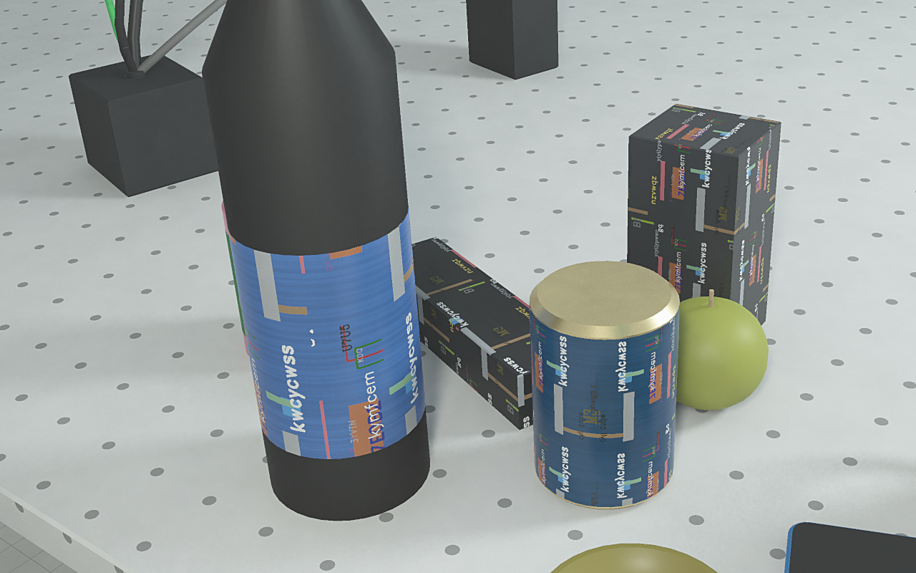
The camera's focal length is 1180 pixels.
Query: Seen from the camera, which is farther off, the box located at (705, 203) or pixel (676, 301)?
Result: the box located at (705, 203)
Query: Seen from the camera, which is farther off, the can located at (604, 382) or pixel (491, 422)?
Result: pixel (491, 422)
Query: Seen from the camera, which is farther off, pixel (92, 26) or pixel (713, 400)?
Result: pixel (92, 26)
